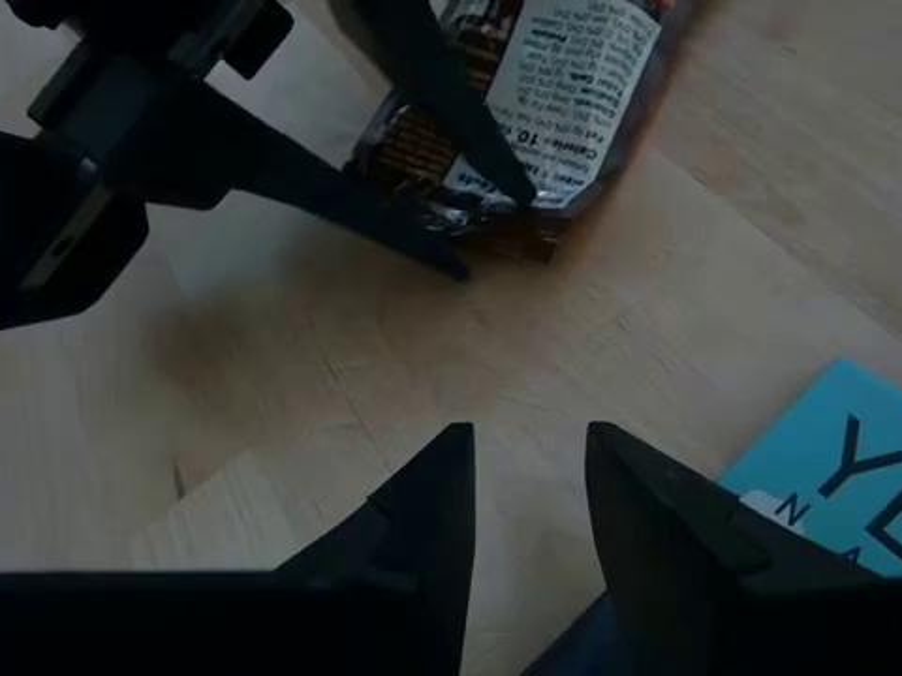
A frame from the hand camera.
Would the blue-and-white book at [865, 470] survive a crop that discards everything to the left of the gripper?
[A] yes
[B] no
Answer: A
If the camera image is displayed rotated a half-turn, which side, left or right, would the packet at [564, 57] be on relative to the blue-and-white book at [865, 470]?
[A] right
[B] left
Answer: A
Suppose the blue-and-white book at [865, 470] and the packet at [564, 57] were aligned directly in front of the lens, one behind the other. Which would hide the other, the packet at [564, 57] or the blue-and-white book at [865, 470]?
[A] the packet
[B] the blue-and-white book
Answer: B
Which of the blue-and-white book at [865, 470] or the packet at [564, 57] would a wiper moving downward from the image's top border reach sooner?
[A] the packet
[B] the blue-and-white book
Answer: A
